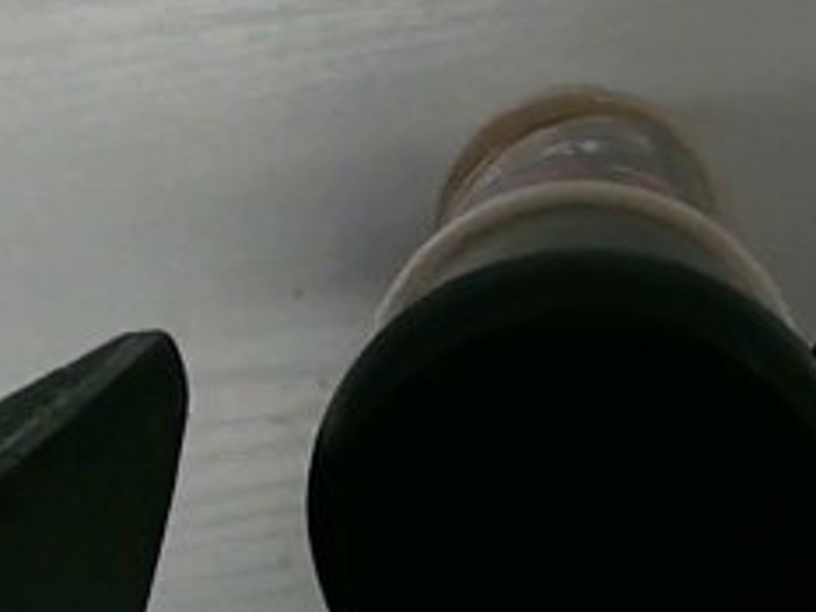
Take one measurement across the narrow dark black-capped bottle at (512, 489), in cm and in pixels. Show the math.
Real size ≈ 3.9 cm
Opposite edges: (325, 603), (789, 322)
Size in the image = √((789 − 325)² + (603 − 322)²) = 542 px
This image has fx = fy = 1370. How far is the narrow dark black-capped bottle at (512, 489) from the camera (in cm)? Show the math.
Distance = focal length × real size / size in the image = 1370 × 3.9 / 542 = 9.9 cm
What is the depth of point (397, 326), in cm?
9.8
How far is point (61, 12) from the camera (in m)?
0.192
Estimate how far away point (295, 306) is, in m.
0.201
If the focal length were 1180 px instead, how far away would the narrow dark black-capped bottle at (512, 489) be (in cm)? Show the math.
Distance = focal length × real size / size in the image = 1180 × 3.9 / 542 = 8.5 cm
